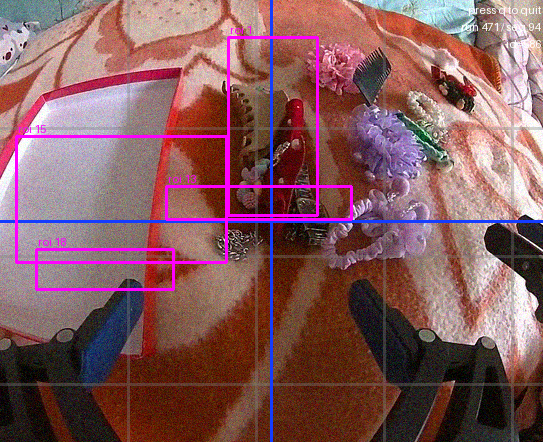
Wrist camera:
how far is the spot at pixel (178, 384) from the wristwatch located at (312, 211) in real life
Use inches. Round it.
approx. 6 inches

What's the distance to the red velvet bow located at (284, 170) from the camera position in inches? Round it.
approx. 7 inches

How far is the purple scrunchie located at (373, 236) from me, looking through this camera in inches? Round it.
approx. 7 inches

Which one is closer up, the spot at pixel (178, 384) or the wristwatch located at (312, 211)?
the spot at pixel (178, 384)

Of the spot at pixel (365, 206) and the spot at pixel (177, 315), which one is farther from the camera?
the spot at pixel (365, 206)

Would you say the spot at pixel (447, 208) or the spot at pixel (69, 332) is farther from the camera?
the spot at pixel (447, 208)

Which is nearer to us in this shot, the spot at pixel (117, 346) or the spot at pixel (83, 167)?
the spot at pixel (117, 346)

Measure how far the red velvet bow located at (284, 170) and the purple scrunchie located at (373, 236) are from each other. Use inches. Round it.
approx. 3 inches

